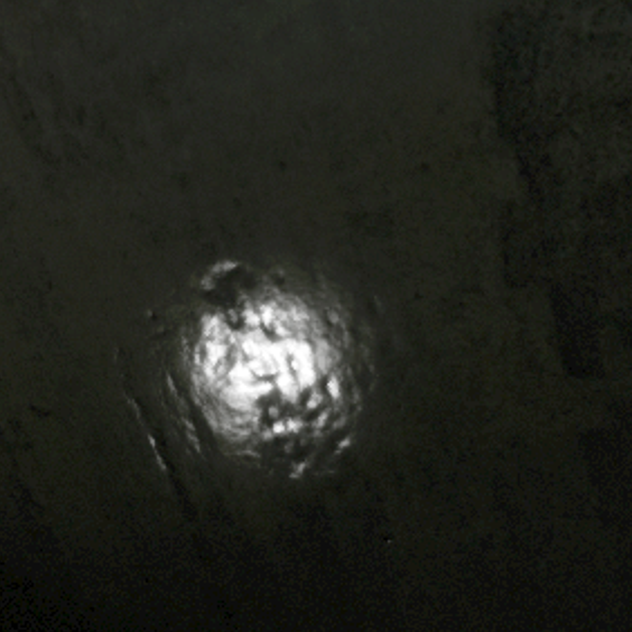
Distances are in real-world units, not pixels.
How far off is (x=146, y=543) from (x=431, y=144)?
2.04 feet

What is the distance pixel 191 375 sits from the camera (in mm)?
818

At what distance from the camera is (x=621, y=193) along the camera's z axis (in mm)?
624

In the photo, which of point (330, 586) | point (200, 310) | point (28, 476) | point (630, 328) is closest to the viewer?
point (630, 328)

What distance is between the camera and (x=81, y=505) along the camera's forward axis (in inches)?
37.4

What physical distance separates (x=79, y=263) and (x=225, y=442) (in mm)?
264

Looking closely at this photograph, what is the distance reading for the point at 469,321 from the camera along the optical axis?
70 cm

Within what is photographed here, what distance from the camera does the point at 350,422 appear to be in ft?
2.52

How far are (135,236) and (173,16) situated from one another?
0.69 ft

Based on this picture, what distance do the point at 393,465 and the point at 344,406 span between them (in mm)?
84

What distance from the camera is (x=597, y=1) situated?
0.59 meters

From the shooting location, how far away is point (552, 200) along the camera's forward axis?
2.11ft

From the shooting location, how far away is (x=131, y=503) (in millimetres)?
917

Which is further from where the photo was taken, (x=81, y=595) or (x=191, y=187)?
(x=81, y=595)

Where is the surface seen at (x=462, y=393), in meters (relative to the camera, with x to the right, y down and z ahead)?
(0.14, 0.08, 0.72)

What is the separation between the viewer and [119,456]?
896 mm

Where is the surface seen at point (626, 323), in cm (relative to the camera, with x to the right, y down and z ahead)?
(27, 1, 65)

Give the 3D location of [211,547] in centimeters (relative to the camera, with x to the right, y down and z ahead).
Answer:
(-14, 30, 90)

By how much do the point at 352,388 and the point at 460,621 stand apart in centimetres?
31

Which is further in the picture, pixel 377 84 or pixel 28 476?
pixel 28 476

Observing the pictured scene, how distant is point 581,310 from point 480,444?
0.16 meters

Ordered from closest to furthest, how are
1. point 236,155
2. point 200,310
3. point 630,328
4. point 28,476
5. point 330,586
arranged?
point 630,328 < point 236,155 < point 200,310 < point 330,586 < point 28,476

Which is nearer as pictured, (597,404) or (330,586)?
(597,404)
